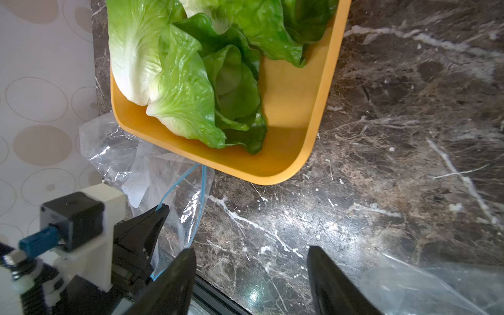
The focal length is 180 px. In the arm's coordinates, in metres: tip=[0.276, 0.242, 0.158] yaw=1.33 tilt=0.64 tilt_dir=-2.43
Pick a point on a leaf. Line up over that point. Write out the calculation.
Leaf: pixel (182, 102)
Where the gripper would land: (313, 187)
Error right in the image ≈ -0.107 m
Error up in the image ≈ 0.091 m
Image right, in the arm's axes = (cos(yaw), sin(yaw)) = (cos(1.33), sin(1.33)) = (0.238, 0.971)
Image up, in the arm's axes = (-sin(yaw), cos(yaw)) = (-0.971, 0.238)
Move = error right * image right + error up * image up = -0.107 * (0.238, 0.971) + 0.091 * (-0.971, 0.238) = (-0.114, -0.082) m
New position = tip + move = (0.276, 0.242) + (-0.114, -0.082) = (0.162, 0.160) m
Length of the move = sqrt((-0.114)^2 + (-0.082)^2) = 0.140 m
Lined up before the move (within 0.02 m)? 0.140 >= 0.02, so no
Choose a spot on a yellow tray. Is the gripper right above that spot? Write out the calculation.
Yellow tray: pixel (294, 89)
Where the gripper would land: (313, 187)
Error right in the image ≈ -0.025 m
Error up in the image ≈ 0.113 m
Image right, in the arm's axes = (cos(yaw), sin(yaw)) = (cos(1.33), sin(1.33)) = (0.238, 0.971)
Image up, in the arm's axes = (-sin(yaw), cos(yaw)) = (-0.971, 0.238)
Move = error right * image right + error up * image up = -0.025 * (0.238, 0.971) + 0.113 * (-0.971, 0.238) = (-0.116, 0.003) m
New position = tip + move = (0.276, 0.242) + (-0.116, 0.003) = (0.160, 0.245) m
Length of the move = sqrt((-0.116)^2 + 0.003^2) = 0.116 m
Lined up (within 0.02 m)? 0.116 >= 0.02, so no
